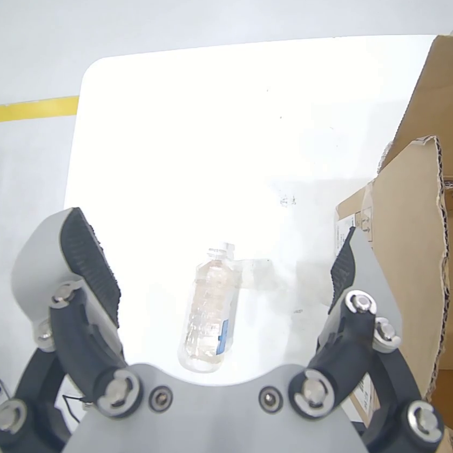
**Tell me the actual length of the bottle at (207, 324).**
About 0.210 m

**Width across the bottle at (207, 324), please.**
About 0.065 m

